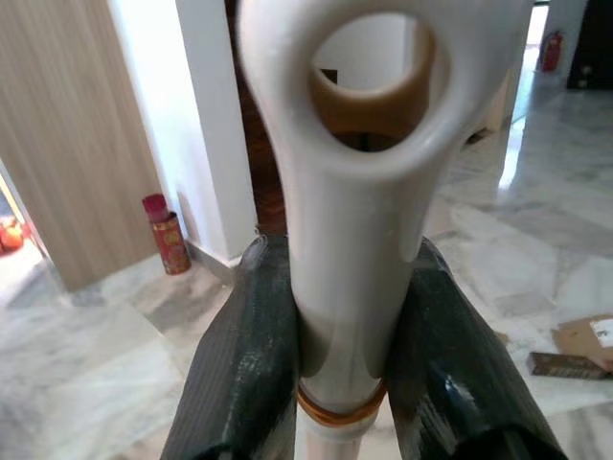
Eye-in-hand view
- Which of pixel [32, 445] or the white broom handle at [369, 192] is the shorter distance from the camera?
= white broom handle at [369, 192]
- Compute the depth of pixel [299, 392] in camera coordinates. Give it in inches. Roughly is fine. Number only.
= 3
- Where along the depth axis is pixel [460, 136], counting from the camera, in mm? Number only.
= 60
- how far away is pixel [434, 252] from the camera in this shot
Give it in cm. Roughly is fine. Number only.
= 9
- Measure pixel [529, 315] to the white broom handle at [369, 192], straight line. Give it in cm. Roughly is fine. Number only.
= 128
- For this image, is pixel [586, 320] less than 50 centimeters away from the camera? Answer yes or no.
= No
